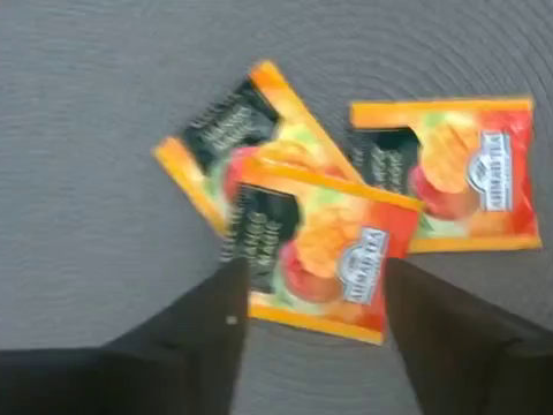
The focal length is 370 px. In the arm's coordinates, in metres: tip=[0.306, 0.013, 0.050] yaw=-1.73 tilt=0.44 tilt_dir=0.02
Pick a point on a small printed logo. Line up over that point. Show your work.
Small printed logo: pixel (361, 263)
Going straight down, the gripper lands at: (319, 262)
Error right in the image ≈ 0.017 m
Error up in the image ≈ 0.000 m
Image right, in the arm's axes = (cos(yaw), sin(yaw)) = (cos(-1.73), sin(-1.73)) = (-0.159, -0.987)
Image up, in the arm's axes = (-sin(yaw), cos(yaw)) = (0.987, -0.159)
Move = error right * image right + error up * image up = 0.017 * (-0.159, -0.987) + 0.000 * (0.987, -0.159) = (-0.003, -0.017) m
Goal = tip + move = (0.306, 0.013) + (-0.003, -0.017) = (0.303, -0.004) m
Length of the move = sqrt((-0.003)^2 + (-0.017)^2) = 0.017 m
Lined up to begin with (within 0.02 m)? 0.017 < 0.02, so yes
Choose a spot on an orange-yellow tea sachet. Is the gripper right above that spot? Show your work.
Orange-yellow tea sachet: pixel (440, 150)
Going straight down, the gripper lands at: (319, 262)
Error right in the image ≈ 0.052 m
Error up in the image ≈ 0.048 m
Image right, in the arm's axes = (cos(yaw), sin(yaw)) = (cos(-1.73), sin(-1.73)) = (-0.159, -0.987)
Image up, in the arm's axes = (-sin(yaw), cos(yaw)) = (0.987, -0.159)
Move = error right * image right + error up * image up = 0.052 * (-0.159, -0.987) + 0.048 * (0.987, -0.159) = (0.039, -0.059) m
Goal = tip + move = (0.306, 0.013) + (0.039, -0.059) = (0.345, -0.046) m
Length of the move = sqrt(0.039^2 + (-0.059)^2) = 0.071 m
Lined up (within 0.02 m)? 0.071 >= 0.02, so no
